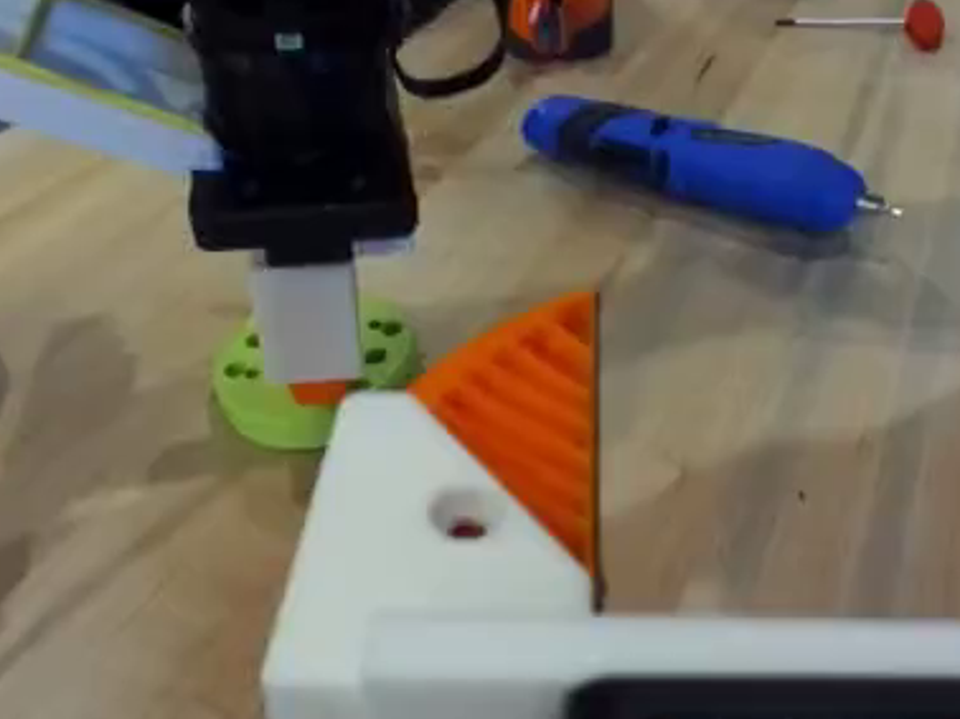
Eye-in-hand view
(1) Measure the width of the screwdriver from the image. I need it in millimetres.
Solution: 46
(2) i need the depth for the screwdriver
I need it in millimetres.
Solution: 503
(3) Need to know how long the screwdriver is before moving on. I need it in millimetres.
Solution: 206
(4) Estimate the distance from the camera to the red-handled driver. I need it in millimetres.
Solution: 732
